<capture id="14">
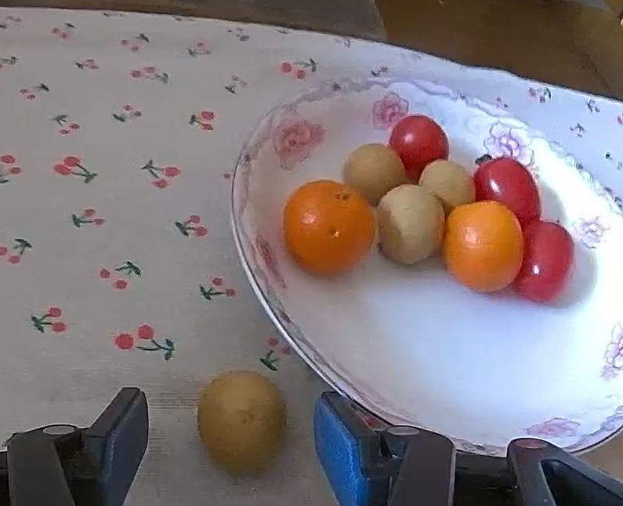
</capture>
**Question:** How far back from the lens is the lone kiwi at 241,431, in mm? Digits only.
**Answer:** 157

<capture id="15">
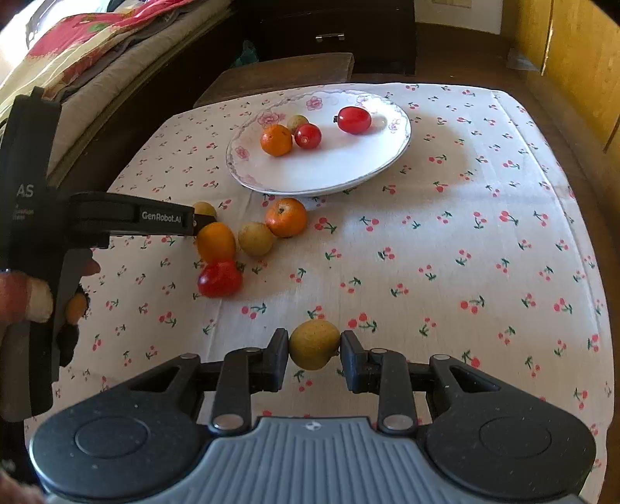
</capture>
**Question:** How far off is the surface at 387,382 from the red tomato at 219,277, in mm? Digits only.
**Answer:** 169

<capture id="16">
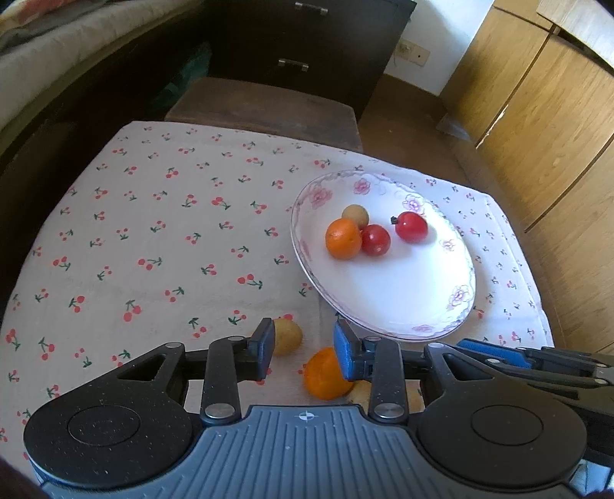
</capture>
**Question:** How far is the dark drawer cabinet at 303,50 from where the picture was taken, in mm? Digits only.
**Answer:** 697

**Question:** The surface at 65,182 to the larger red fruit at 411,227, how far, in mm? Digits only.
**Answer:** 384

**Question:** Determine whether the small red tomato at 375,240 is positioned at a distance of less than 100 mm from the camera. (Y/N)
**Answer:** N.

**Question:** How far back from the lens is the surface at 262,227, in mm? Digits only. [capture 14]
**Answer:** 207

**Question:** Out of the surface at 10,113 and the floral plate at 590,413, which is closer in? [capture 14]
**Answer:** floral plate at 590,413

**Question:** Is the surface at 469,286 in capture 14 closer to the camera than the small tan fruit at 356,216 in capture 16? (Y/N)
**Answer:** Y.

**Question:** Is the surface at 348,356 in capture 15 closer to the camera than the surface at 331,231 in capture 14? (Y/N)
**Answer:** Y.

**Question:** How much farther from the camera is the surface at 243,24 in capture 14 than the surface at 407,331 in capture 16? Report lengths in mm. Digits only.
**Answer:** 121

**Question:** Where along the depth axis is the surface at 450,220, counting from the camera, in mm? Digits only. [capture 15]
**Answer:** 220

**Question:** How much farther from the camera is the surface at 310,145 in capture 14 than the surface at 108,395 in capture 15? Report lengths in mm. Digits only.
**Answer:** 194

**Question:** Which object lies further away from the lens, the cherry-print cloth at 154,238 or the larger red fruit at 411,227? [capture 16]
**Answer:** larger red fruit

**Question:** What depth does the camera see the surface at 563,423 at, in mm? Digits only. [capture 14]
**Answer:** 189

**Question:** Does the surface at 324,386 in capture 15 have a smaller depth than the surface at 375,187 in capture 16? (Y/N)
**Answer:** Y.

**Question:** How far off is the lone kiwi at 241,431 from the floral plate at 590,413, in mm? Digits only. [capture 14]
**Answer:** 125

